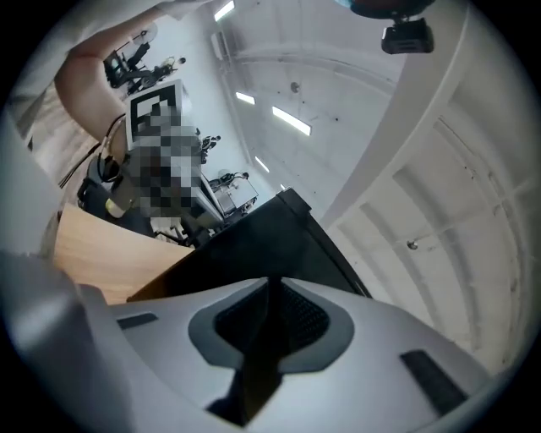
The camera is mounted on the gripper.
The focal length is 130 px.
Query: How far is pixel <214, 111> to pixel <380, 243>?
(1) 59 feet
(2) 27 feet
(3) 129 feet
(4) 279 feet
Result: (2) 27 feet
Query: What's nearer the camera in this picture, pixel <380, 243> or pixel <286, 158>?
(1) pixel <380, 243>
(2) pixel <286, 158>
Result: (1) pixel <380, 243>
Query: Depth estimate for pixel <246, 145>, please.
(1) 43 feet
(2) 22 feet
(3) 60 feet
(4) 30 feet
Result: (2) 22 feet
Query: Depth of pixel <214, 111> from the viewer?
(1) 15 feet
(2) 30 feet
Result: (1) 15 feet
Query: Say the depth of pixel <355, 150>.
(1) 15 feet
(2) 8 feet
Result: (2) 8 feet
